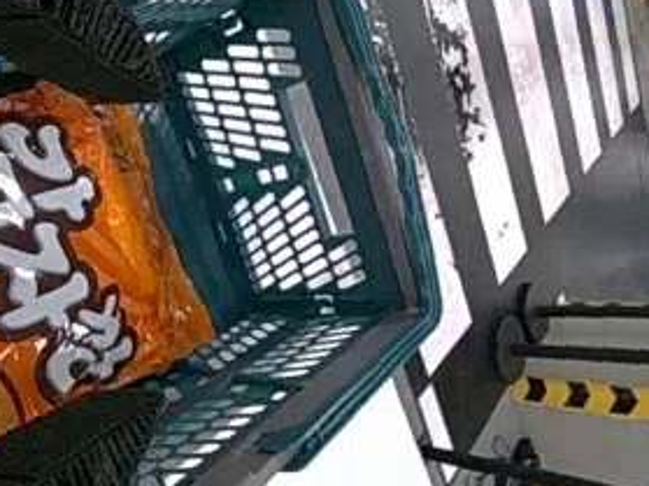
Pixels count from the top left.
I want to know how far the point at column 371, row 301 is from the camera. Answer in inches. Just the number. 11.5
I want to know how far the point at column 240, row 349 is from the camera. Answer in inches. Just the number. 12.0
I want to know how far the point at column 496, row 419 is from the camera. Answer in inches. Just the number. 89.1
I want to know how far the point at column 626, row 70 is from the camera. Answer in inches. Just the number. 185.1
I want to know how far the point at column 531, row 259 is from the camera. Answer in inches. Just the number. 105.9
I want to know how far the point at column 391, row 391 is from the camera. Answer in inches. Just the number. 19.4
